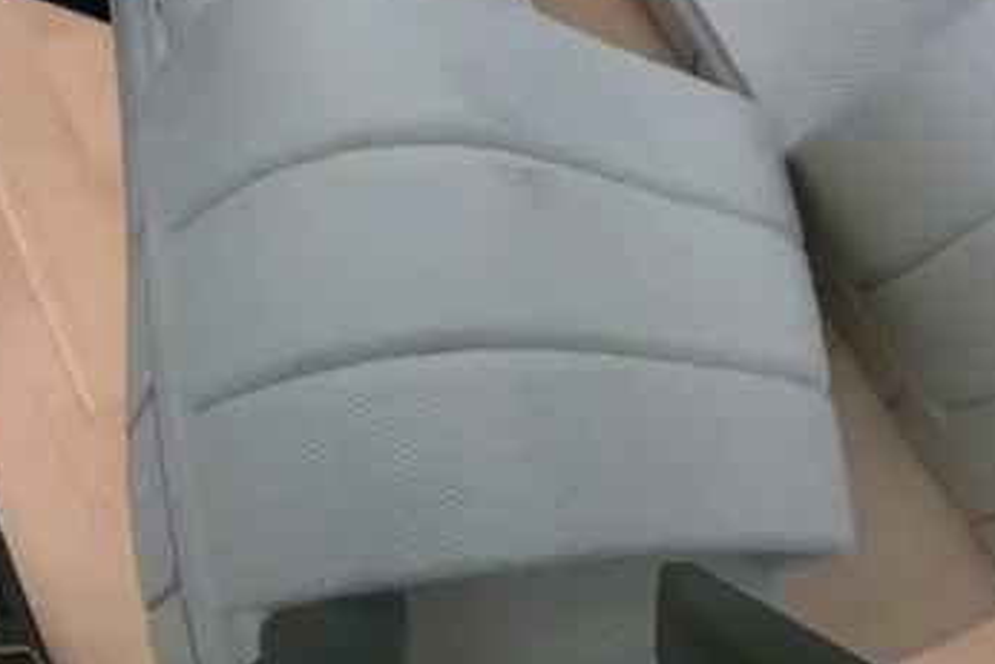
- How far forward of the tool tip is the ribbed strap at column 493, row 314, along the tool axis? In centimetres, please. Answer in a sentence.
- The along-axis distance from the fingertips to the ribbed strap at column 493, row 314 works out to 0.6 cm.
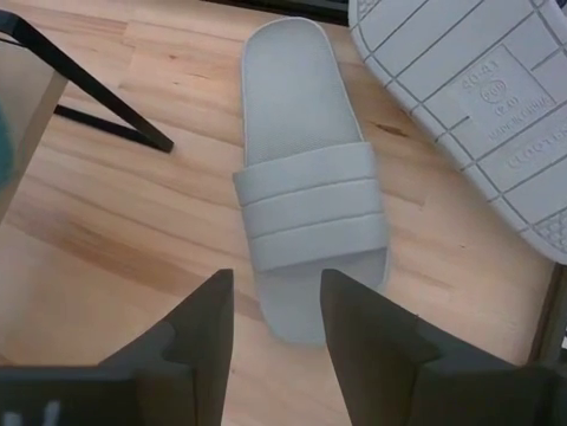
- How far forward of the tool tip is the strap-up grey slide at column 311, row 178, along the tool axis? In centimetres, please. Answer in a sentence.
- The along-axis distance from the fingertips to the strap-up grey slide at column 311, row 178 works out to 14.8 cm.
